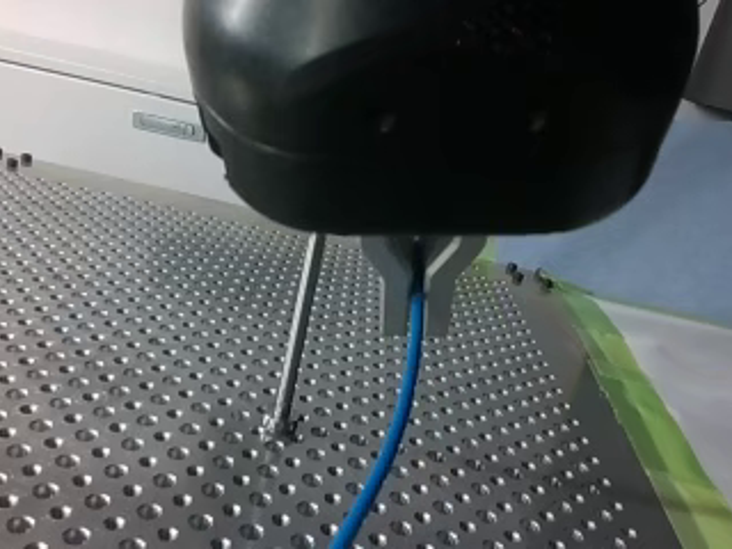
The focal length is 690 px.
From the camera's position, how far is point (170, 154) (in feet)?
3.747

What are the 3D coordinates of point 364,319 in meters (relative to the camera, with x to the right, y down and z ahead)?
(-0.001, 0.032, 0.500)

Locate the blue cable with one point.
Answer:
[396,426]

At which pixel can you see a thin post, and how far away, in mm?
[293,335], 323 mm

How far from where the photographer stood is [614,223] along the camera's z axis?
3.152 feet

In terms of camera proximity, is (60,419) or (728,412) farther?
(728,412)

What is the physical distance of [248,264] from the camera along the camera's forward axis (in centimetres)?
55.4

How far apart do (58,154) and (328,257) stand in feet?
2.415

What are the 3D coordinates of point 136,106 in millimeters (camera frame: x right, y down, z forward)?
(-371, -271, 1131)

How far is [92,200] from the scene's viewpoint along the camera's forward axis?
61.7 cm

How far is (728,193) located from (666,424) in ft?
2.194

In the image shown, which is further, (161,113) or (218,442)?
(161,113)

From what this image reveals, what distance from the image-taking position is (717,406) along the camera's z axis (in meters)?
0.501

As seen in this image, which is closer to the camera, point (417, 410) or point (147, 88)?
point (417, 410)

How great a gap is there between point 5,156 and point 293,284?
36.0cm

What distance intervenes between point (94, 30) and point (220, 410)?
1218 mm

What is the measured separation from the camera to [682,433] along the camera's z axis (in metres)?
0.438

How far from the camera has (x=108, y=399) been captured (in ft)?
1.082

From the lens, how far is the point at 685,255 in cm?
91.1
